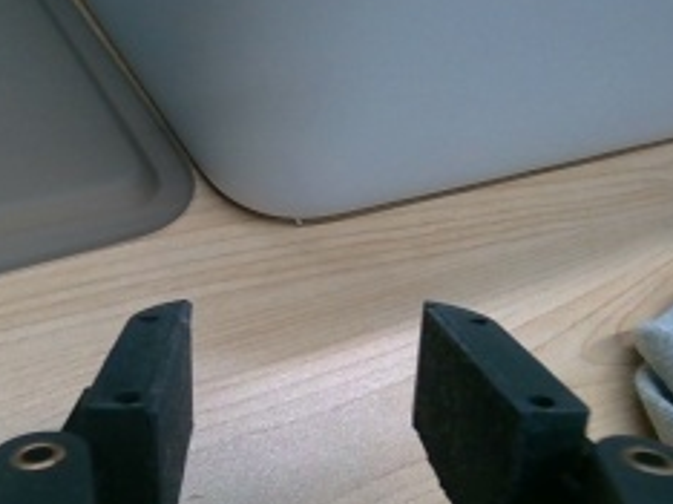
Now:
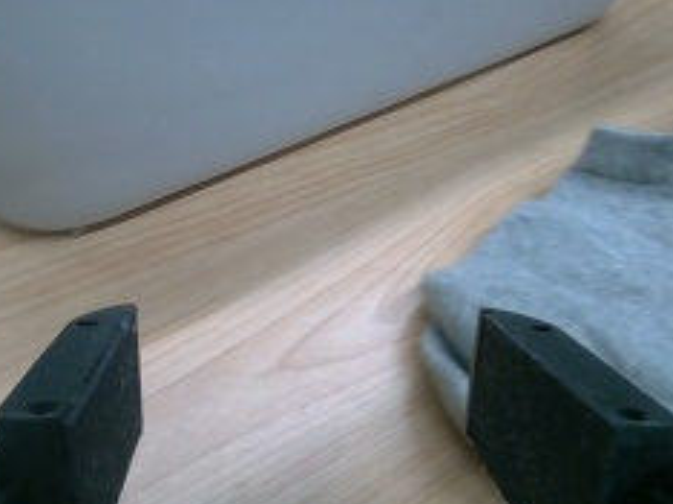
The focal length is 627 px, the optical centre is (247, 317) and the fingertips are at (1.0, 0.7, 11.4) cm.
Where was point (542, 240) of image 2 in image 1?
out of view
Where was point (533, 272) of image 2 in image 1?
out of view
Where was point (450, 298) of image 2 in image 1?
out of view
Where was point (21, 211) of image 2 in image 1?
[259, 193]
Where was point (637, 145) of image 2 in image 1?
out of view
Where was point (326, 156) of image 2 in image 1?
[517, 197]
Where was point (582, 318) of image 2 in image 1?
out of view
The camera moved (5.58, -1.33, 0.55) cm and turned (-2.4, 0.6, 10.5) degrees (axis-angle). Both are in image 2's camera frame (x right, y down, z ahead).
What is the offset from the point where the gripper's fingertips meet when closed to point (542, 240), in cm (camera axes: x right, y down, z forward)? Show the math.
Match in image 1: out of view, so can't triangulate
Depth ≈ 17.3 cm
Right of the camera = (x - centre x) · depth / focal length = (542 - 247) · 17.3 / 627 = 8.1 cm
Down from the camera = (y - centre y) · depth / focal length = (240 - 317) · 17.3 / 627 = -2.1 cm
From the fingertips = (right, down, depth) - fingertips = (8.1, -2.1, 17.3) - (1.0, 0.7, 11.4) = (7.1, -2.8, 5.9) cm
Would closing now pinch that exact spot? no
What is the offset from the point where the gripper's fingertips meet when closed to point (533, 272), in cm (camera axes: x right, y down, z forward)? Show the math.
Match in image 1: out of view, so can't triangulate
Depth ≈ 16.7 cm
Right of the camera = (x - centre x) · depth / focal length = (533 - 247) · 16.7 / 627 = 7.6 cm
Down from the camera = (y - centre y) · depth / focal length = (272 - 317) · 16.7 / 627 = -1.2 cm
From the fingertips = (right, down, depth) - fingertips = (7.6, -1.2, 16.7) - (1.0, 0.7, 11.4) = (6.6, -1.9, 5.3) cm
Would closing now pinch that exact spot? no
